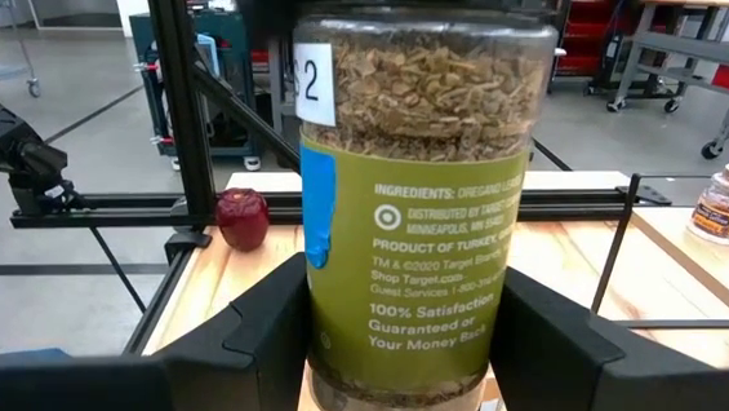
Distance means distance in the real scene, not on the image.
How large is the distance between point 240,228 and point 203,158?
0.12 m

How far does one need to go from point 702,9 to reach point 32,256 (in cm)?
482.8

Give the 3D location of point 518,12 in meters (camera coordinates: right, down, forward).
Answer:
(0.023, -0.029, 0.064)

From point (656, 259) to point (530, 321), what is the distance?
2.084 ft

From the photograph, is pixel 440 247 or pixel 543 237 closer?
pixel 440 247

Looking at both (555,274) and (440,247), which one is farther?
(555,274)

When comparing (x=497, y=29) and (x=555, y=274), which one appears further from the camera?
(x=555, y=274)

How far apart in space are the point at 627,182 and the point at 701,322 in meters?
0.38

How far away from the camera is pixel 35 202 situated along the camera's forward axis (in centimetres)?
59.8

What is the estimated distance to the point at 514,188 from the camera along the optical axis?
0.07m

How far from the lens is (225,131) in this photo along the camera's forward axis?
8.561 feet

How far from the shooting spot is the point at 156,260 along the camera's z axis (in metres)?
1.76

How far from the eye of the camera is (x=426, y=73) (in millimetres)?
61

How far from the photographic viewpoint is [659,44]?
3437 mm

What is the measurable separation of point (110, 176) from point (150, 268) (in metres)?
1.04

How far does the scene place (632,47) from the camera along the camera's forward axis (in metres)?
3.70

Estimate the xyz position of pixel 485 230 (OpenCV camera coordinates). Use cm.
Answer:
(2.1, 0.4, 7.3)

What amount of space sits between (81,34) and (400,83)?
7.17 metres

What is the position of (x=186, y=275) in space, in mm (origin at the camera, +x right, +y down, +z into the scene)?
(-228, 90, 531)

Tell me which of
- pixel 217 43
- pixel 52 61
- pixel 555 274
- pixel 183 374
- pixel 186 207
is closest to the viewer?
pixel 183 374

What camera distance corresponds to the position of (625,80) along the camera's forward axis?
378.5 centimetres

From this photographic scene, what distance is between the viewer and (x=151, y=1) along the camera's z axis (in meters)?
0.48

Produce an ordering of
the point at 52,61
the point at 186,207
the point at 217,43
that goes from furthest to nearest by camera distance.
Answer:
the point at 52,61, the point at 217,43, the point at 186,207
